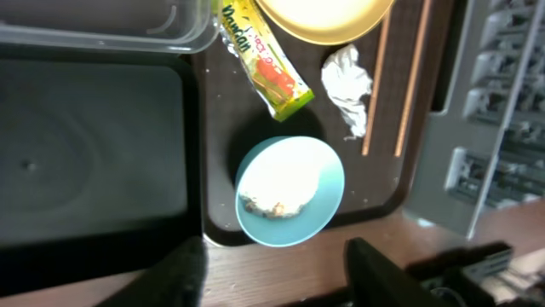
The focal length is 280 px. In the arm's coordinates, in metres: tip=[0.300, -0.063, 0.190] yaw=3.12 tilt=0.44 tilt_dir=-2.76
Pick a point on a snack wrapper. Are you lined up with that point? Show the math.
Snack wrapper: pixel (284, 92)
Where the gripper would land: (193, 137)
Offset right in the image: about 0.091 m
Offset up in the image: about 0.040 m
Image right, in the arm's axes = (cos(yaw), sin(yaw)) = (cos(3.12), sin(3.12)) = (-1.000, 0.022)
Image up, in the arm's axes = (-sin(yaw), cos(yaw)) = (-0.022, -1.000)
Move = offset right * image right + offset up * image up = 0.091 * (-1.000, 0.022) + 0.040 * (-0.022, -1.000) = (-0.092, -0.038) m
Goal = tip + move = (0.300, -0.063) + (-0.092, -0.038) = (0.208, -0.101) m
Length of the move = sqrt((-0.092)^2 + (-0.038)^2) = 0.100 m
Lined up (within 0.02 m)? 0.100 >= 0.02, so no
